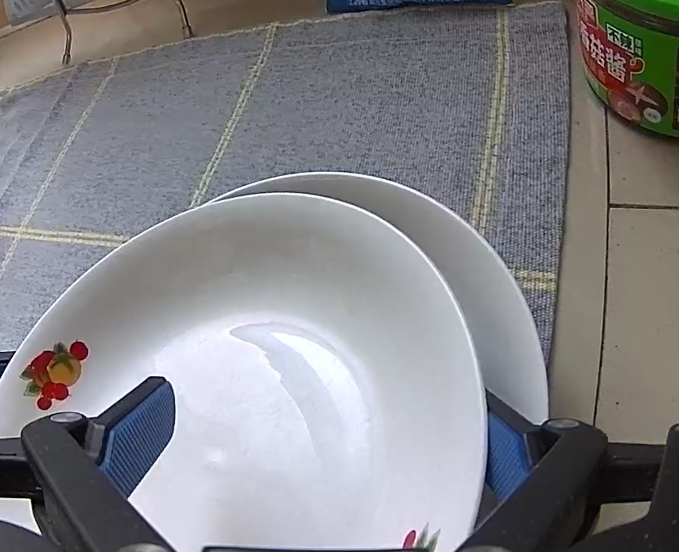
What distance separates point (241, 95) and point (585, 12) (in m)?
0.198

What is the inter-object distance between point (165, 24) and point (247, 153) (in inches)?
7.50

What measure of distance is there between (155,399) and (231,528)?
0.054 metres

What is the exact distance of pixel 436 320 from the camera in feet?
0.455

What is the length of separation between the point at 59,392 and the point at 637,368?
0.198m

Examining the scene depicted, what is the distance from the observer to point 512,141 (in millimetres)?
237

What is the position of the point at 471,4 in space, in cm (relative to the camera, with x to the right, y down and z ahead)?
(7.3, -14.6, 28.5)

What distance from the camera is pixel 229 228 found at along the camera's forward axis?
0.176 m

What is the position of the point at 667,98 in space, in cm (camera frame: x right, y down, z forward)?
(12.6, -6.6, 18.9)

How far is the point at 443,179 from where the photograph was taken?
9.48 inches

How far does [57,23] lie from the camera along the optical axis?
0.516m

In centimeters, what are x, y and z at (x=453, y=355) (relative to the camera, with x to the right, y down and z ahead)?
(2.6, 1.8, 13.0)

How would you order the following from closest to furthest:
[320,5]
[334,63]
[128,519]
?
[128,519]
[334,63]
[320,5]

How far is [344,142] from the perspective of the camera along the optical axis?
273 millimetres

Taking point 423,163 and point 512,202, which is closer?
point 512,202

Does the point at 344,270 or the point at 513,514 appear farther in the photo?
the point at 344,270

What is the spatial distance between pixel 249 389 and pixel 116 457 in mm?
71

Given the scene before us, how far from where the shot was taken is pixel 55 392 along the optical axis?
181 millimetres

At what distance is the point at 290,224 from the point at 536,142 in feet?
0.404

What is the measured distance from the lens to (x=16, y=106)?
446mm

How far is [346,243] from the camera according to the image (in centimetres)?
16.3

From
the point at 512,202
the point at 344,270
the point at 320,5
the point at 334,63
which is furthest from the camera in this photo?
the point at 320,5

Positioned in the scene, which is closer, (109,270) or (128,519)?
(128,519)
